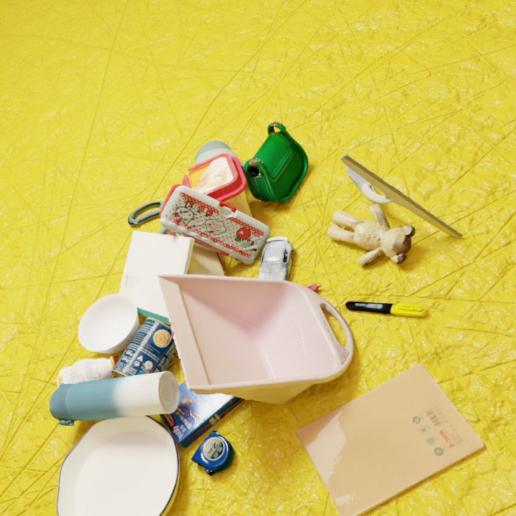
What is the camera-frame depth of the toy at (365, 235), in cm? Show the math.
Edges: (326, 233), (414, 233)
True size across the view ~ 14.7 cm
Size in pixels = 414 - 326 = 88 px
Focal length ~ 660 px
Distance = focal length * true size / size in pixels = 660 * 14.7 / 88 = 110.2 cm
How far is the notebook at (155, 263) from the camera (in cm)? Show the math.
Edges: (164, 234), (143, 316)
True size across the view ~ 15.0 cm
Size in pixels = sqrt((164 - 143)**2 + (316 - 234)**2) = 85 px
Distance = focal length * true size / size in pixels = 660 * 15.0 / 85 = 116.5 cm
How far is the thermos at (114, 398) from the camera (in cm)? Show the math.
Edges: (49, 406), (179, 392)
True size across the view ~ 20.7 cm
Size in pixels = sqrt((179 - 49)**2 + (406 - 392)**2) = 131 px
Distance = focal length * true size / size in pixels = 660 * 20.7 / 131 = 104.3 cm
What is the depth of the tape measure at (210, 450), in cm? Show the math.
Edges: (228, 440), (203, 469)
True size across the view ~ 5.6 cm
Size in pixels = sqrt((228 - 203)**2 + (469 - 440)**2) = 38 px
Distance = focal length * true size / size in pixels = 660 * 5.6 / 38 = 97.3 cm
